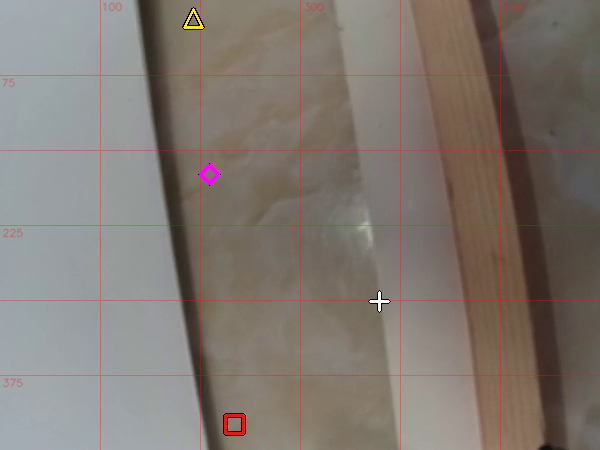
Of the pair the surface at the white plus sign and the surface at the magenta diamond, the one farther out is the surface at the magenta diamond.
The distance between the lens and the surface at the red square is 6.5 inches.
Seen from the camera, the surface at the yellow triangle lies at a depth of 7.2 inches.
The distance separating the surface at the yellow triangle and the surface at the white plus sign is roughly 4.9 inches.
